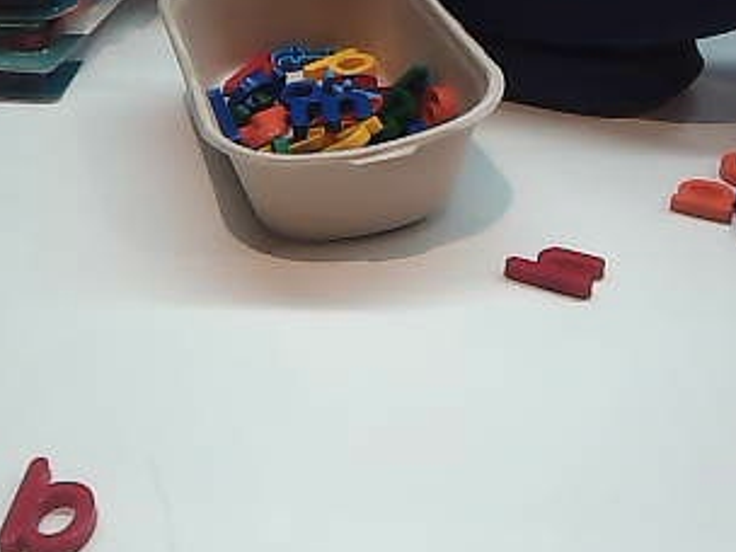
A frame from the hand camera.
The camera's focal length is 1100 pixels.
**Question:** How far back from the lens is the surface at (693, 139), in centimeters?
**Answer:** around 49.5 centimeters

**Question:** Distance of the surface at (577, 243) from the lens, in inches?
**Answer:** around 16.6 inches

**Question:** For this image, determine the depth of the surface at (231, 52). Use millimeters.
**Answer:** around 528 millimeters

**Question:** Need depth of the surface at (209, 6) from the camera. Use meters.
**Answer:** around 0.515 meters

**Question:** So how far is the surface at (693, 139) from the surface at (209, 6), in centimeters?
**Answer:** around 23.0 centimeters

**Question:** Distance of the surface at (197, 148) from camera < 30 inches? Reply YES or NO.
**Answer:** YES

